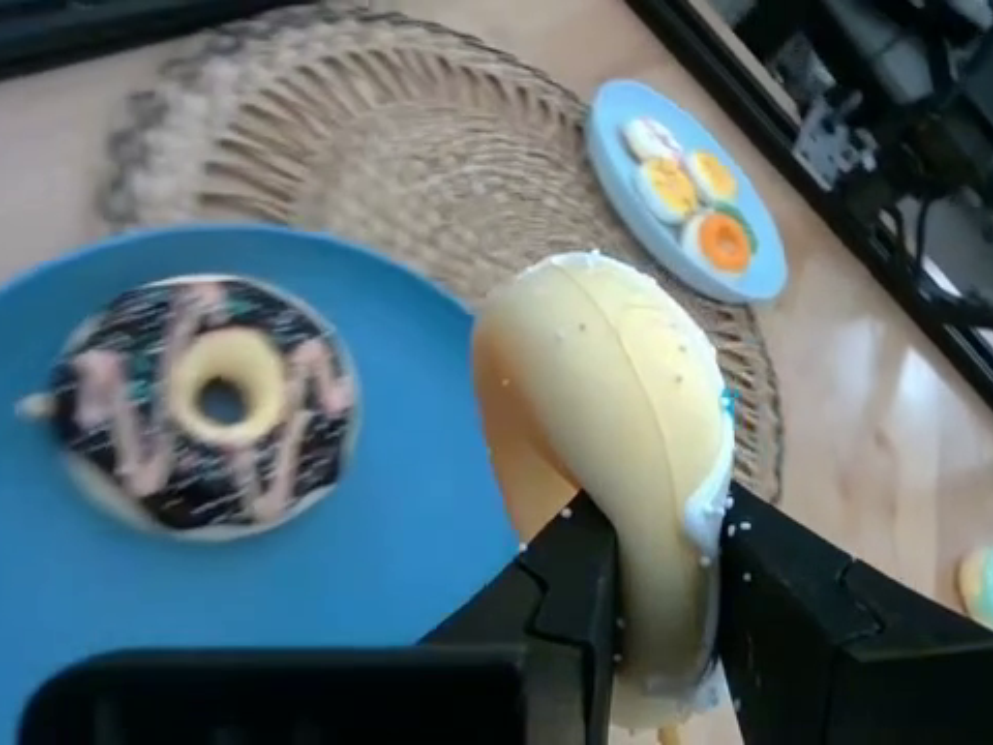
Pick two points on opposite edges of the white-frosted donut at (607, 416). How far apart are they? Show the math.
True size ~ 7.0 cm
Edge pixels: (555, 254), (706, 706)
Size in the image = sqrt((706 - 555)**2 + (706 - 254)**2) = 477 px
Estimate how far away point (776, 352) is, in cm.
48.2
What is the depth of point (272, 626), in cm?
20.1
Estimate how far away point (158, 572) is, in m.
0.189
